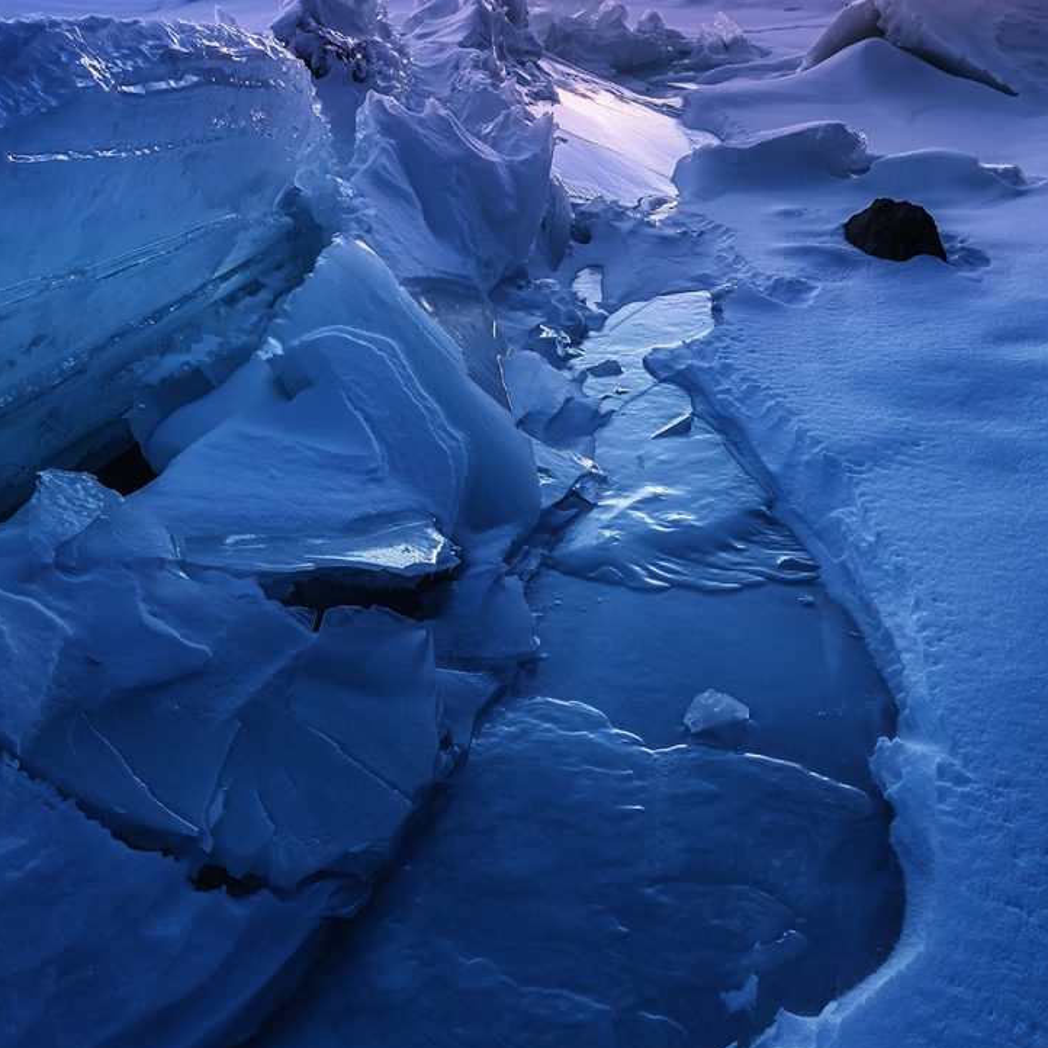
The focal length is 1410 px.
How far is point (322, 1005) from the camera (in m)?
1.753
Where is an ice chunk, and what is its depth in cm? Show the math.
Location: (340, 444)
Endpoints: (128, 504), (500, 405)
Apparent span = sqrt((500 - 128)**2 + (504 - 405)**2) = 385 px
True span ~ 65.0 cm
Depth = focal length * true span / apparent span = 1410 * 65.0 / 385 = 238.1 cm
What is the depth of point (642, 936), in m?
1.819
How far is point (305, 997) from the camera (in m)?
1.765
